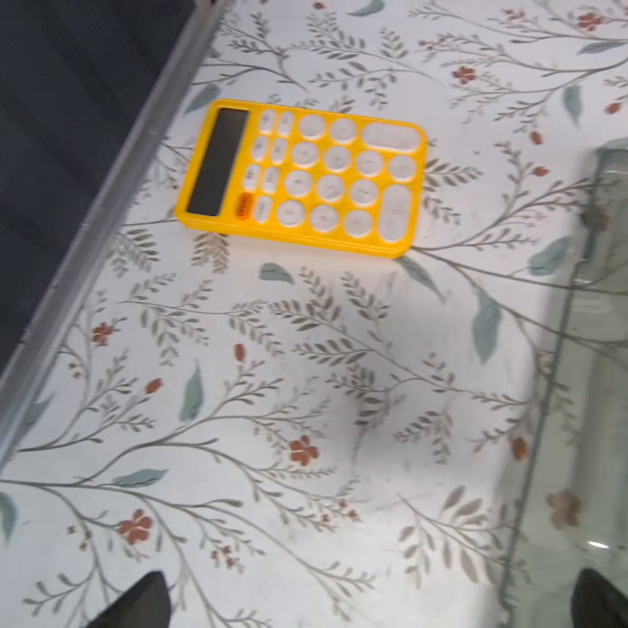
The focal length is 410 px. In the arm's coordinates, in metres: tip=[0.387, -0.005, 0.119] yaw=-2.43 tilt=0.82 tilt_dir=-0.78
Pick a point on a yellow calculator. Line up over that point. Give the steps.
Yellow calculator: at (304, 176)
Spot straight below the gripper: (383, 559)
Gap right in the picture ≈ -0.043 m
Gap up in the picture ≈ 0.195 m
Picture right, in the arm's axes = (cos(yaw), sin(yaw)) = (cos(-2.43), sin(-2.43)) = (-0.757, -0.653)
Picture up, in the arm's axes = (-sin(yaw), cos(yaw)) = (0.653, -0.757)
Move = gap right × picture right + gap up × picture up = -0.043 × (-0.757, -0.653) + 0.195 × (0.653, -0.757) = (0.160, -0.120) m
Target = tip + move = (0.387, -0.005) + (0.160, -0.120) = (0.547, -0.125) m
Distance to move = √(0.160² + (-0.120)²) = 0.200 m
Lined up to begin with (within 0.02 m)? 0.200 ≥ 0.02, so no
